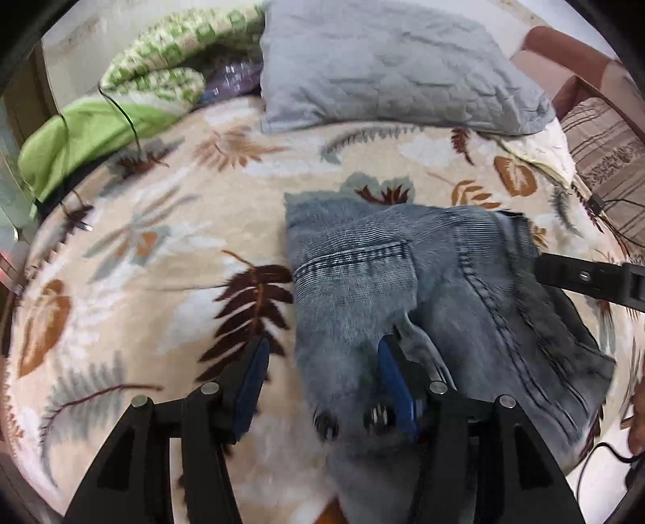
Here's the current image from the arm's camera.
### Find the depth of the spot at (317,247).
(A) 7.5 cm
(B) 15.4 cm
(B)

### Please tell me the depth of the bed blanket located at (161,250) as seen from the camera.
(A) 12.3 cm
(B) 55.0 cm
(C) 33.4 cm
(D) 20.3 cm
(D)

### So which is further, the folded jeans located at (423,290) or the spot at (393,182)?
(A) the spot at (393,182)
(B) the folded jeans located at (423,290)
(A)

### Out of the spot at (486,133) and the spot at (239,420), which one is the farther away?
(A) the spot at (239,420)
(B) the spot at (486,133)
(B)

